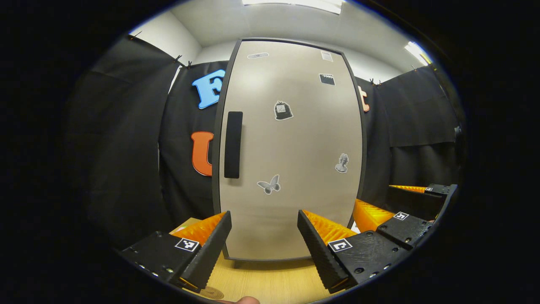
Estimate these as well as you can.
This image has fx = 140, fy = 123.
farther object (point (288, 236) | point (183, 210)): point (183, 210)
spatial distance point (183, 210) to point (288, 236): 31.9 inches
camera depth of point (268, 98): 10.9 inches
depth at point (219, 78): 31.6 inches
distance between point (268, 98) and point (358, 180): 12.4 inches
